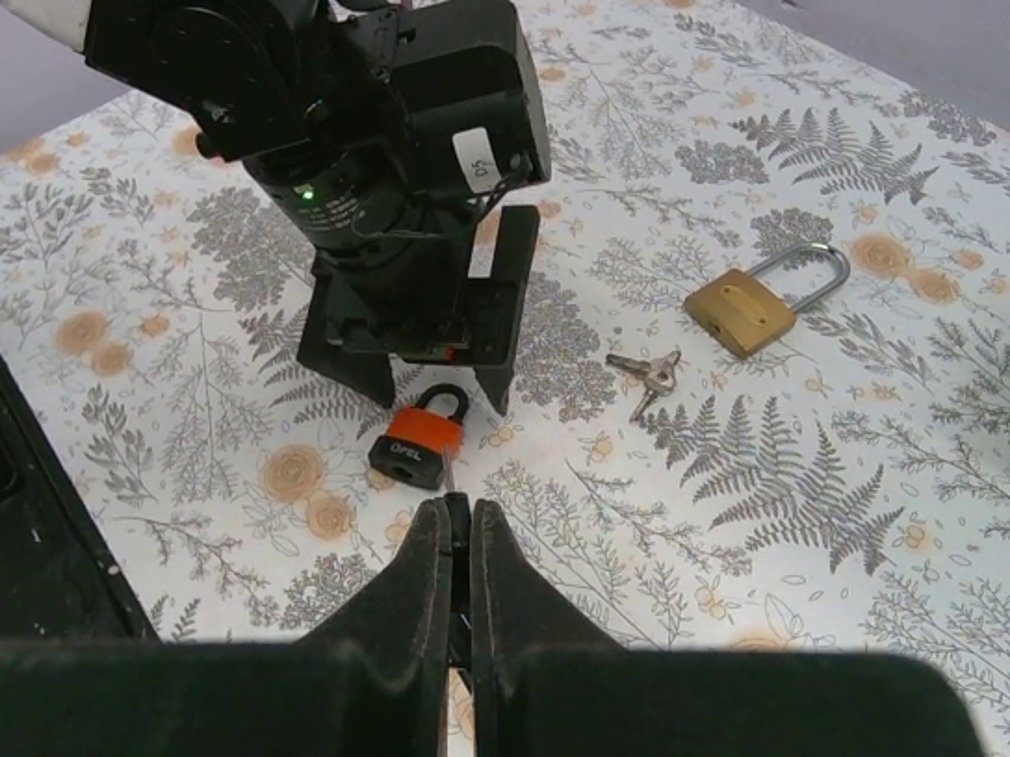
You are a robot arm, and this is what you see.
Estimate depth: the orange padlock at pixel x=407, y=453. 42.5 centimetres from the camera.
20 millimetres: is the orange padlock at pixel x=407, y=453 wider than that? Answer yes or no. yes
